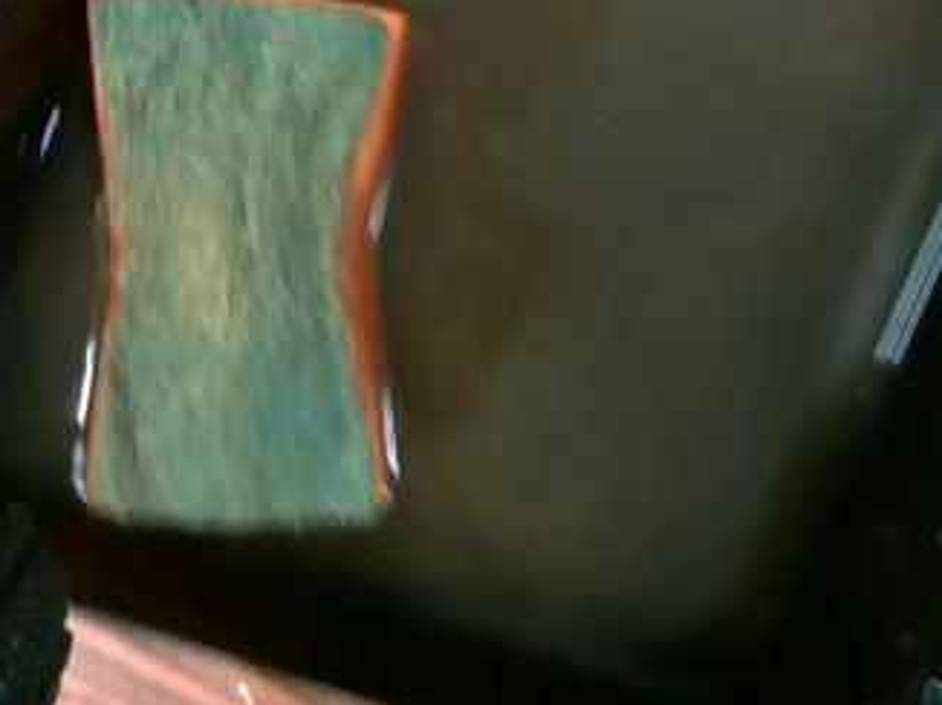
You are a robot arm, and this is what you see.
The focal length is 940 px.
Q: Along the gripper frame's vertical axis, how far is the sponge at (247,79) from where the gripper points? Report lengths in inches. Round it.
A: It's 1 inch up.
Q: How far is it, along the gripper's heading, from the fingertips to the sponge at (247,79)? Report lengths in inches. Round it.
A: Close to 3 inches.
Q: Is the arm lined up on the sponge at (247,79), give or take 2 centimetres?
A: Nope
